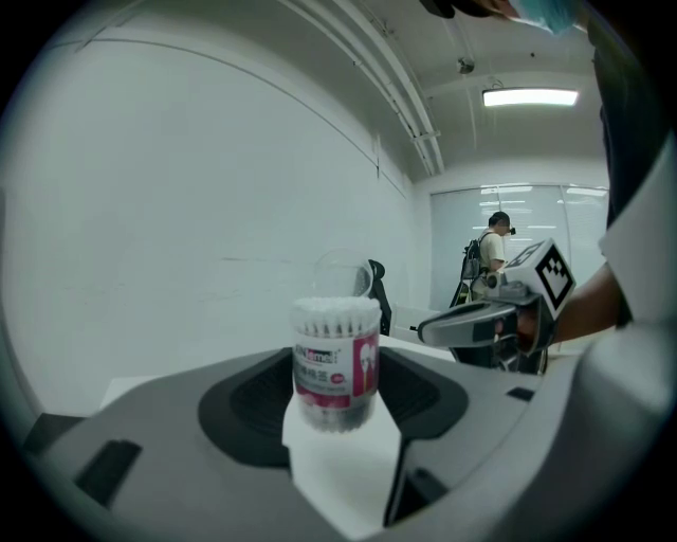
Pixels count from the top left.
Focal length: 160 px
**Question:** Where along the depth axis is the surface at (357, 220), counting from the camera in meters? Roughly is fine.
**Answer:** Approximately 1.2 meters.

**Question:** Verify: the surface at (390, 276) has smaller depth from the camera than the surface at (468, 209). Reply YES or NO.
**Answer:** YES

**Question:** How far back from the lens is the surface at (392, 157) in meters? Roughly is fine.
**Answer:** Around 1.9 meters.

